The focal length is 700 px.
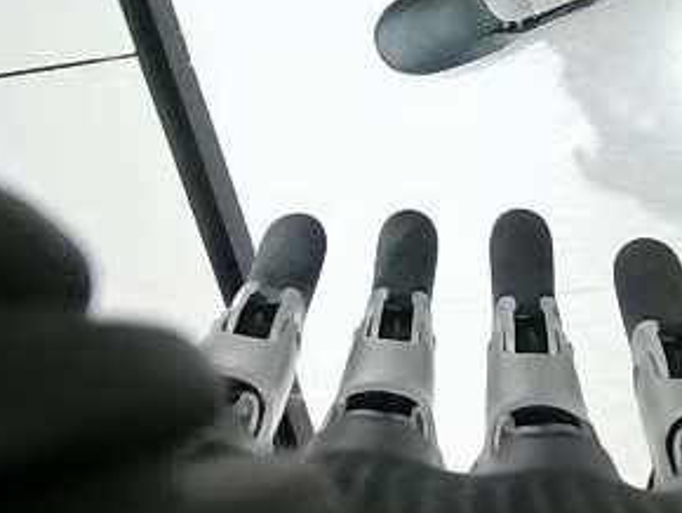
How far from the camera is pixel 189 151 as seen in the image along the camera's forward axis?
63.2 cm

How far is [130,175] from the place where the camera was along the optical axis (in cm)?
58.5

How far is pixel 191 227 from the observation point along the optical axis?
2.058 ft

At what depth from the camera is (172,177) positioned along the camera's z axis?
2.021 ft

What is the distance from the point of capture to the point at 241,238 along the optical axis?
650 mm
